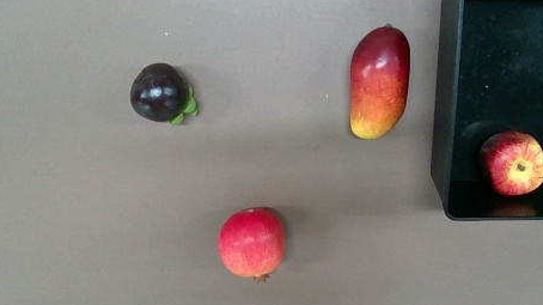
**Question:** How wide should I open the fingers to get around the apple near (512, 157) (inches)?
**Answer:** ~2.4 in.

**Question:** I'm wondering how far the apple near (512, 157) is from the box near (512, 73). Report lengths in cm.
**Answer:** ~10.4 cm.

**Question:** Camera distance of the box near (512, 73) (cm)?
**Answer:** ~53.2 cm.

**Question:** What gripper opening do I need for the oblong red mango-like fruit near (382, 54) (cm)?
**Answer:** ~6.0 cm.

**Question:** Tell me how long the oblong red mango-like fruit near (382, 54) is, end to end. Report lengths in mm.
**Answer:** ~114 mm.

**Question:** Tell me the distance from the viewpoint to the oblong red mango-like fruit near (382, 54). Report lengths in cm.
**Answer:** ~47.0 cm.

